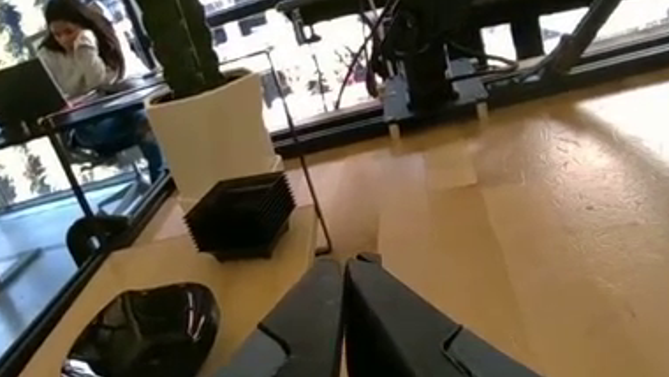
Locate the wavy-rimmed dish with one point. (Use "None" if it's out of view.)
(x=147, y=339)
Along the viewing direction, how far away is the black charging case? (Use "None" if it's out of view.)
None
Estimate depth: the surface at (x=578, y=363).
317mm
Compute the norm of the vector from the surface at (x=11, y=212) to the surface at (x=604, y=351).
4058mm
